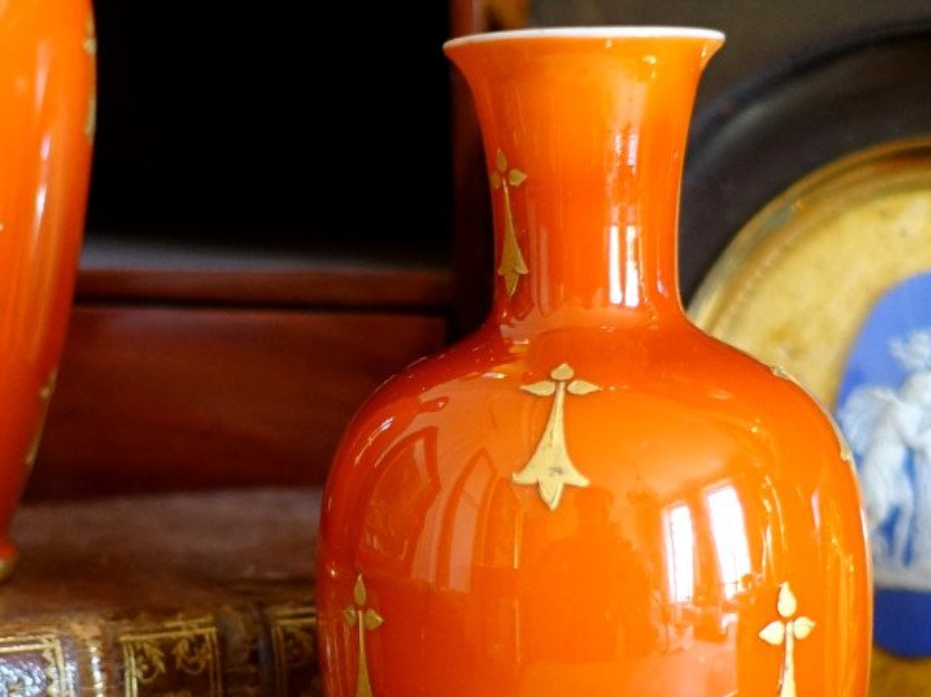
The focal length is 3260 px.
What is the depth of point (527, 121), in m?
0.58
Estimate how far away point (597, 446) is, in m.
0.55
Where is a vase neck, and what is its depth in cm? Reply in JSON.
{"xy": [586, 166], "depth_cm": 57.6}
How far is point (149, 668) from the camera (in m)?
0.67
